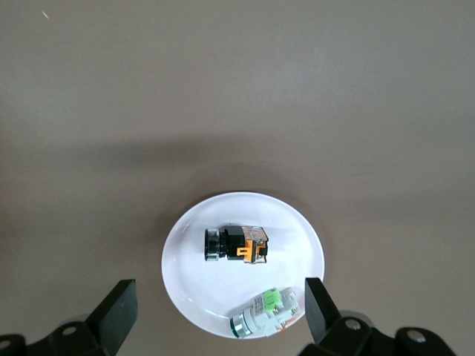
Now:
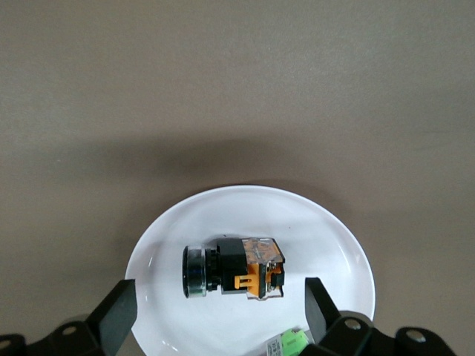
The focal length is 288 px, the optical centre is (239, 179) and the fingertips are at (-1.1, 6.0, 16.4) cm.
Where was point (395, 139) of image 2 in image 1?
[341, 168]
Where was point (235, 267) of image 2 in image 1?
[237, 243]
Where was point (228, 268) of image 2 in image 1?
[233, 243]
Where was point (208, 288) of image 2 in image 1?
[220, 255]
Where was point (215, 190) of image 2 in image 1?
[226, 194]
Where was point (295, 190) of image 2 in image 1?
[278, 197]
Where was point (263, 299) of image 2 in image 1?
[254, 263]
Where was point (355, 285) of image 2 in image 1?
[313, 261]
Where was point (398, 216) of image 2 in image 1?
[342, 216]
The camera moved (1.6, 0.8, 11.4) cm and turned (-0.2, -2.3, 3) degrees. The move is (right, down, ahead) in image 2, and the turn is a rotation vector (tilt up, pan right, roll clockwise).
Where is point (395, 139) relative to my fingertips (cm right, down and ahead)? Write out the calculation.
In image 1: (341, 168)
Lens distortion: small
Without the rotation = (341, 168) rotated by (0.2, 2.3, -3) degrees = (353, 161)
Shift in x = 353 - 395 = -42 px
Pixels from centre = 353 - 239 = 114 px
Depth = (focal length · move right - pixels from centre · move ahead) / shift = (288 · 1.6 - 114 · 11.4) / (-42) = (460.8 - 1299.6) / (-42) = -838.8 / (-42) = 20.0 cm
Right of the camera ≈ 11.0 cm
Down from the camera ≈ -2.8 cm
Offset = (right, down, depth) - fingertips = (11.0, -2.8, 20.0) - (-1.1, 6.0, 16.4) = (12.1, -8.8, 3.6) cm
If I closed now, would that point be between the fingertips? no
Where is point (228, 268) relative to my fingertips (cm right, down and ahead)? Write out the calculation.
In image 1: (233, 243)
Lens distortion: small
Without the rotation = (233, 243) rotated by (0.2, 2.3, -3) degrees = (248, 242)
Shift in y = 242 - 268 = -26 px
Pixels from centre = 242 - 179 = 63 px
Depth = (focal length · move down - pixels from centre · move ahead) / shift = (288 · 0.8 - 63 · 11.4) / (-26) = (230.4 - 718.2) / (-26) = -487.8 / (-26) = 18.8 cm
Right of the camera = (x - centre x) · depth / focal length = (228 - 239) · 18.8 / 288 = -0.7 cm
Down from the camera = (y - centre y) · depth / focal length = (268 - 179) · 18.8 / 288 = 5.8 cm
Offset = (right, down, depth) - fingertips = (-0.7, 5.8, 18.8) - (-1.1, 6.0, 16.4) = (0.4, -0.2, 2.4) cm
If I closed now, would that point be between the fingertips? no
